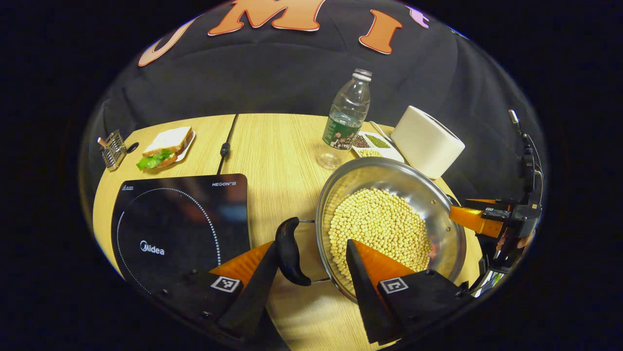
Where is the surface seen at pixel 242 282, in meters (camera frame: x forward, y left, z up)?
(0.065, 0.041, -0.072)

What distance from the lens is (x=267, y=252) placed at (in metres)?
0.11

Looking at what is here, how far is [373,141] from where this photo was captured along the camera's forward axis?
456 mm

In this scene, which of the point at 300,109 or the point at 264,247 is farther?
the point at 300,109

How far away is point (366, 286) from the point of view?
0.219ft

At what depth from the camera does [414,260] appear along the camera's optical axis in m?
0.17

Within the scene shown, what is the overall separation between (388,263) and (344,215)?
0.13 m

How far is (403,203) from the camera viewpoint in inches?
9.96

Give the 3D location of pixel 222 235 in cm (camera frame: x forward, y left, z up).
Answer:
(13.9, 9.8, -7.4)

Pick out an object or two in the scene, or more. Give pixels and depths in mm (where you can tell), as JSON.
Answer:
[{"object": "desk", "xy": [282, 146], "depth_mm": 355}, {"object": "cooktop", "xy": [180, 224]}]

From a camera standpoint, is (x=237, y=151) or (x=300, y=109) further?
(x=300, y=109)

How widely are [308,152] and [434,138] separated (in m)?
0.34

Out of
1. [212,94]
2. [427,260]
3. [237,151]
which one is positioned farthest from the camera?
[212,94]

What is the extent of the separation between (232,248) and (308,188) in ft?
0.59

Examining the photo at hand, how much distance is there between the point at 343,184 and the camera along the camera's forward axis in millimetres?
216

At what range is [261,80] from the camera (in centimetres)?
40.1

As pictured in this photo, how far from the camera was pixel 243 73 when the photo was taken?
36.0cm

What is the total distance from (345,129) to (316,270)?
25.8 centimetres
